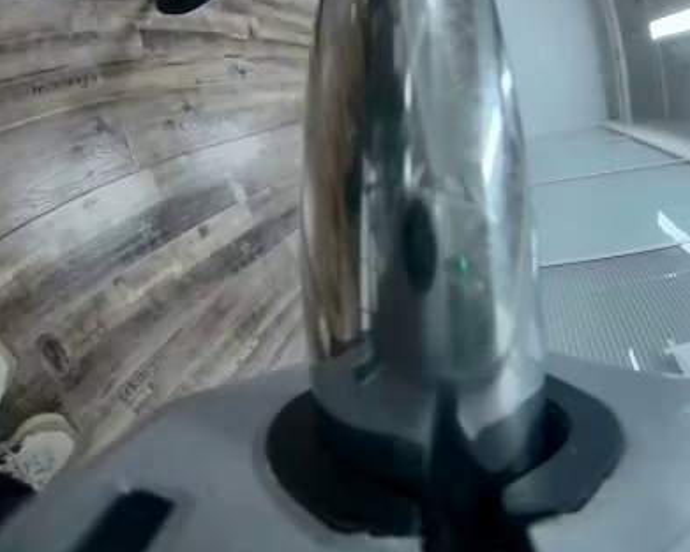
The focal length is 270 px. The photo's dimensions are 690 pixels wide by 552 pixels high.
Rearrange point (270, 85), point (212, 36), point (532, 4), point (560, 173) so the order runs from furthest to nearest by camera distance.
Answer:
point (532, 4) > point (560, 173) > point (270, 85) > point (212, 36)

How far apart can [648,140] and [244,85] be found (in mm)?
3543

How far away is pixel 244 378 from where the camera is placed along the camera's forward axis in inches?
34.53

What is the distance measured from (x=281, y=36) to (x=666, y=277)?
76.92 inches

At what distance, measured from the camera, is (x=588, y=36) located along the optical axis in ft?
5.70

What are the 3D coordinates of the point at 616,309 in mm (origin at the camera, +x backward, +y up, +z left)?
(-660, -184, -942)

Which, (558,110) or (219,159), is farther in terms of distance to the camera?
(558,110)

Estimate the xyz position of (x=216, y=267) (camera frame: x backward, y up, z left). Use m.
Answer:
(-0.822, 0.016, 0.386)

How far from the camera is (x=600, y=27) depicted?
61.02 inches

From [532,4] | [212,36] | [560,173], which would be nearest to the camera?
[212,36]

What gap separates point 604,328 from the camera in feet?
2.13

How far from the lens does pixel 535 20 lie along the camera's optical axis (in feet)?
6.59

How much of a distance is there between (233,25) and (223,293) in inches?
36.97

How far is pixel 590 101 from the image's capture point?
7.522 feet

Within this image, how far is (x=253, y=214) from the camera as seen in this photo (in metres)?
0.92

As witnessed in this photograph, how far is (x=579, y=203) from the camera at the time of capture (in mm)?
1223

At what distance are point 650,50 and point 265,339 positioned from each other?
5.26 metres

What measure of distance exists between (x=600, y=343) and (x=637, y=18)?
4612 millimetres

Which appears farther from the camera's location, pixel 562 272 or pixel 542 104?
pixel 542 104

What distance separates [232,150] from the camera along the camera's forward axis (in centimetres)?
83.8

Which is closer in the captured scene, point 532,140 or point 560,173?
point 560,173

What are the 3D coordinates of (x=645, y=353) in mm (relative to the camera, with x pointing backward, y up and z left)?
(-505, -313, -875)

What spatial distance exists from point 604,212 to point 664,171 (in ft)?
3.00
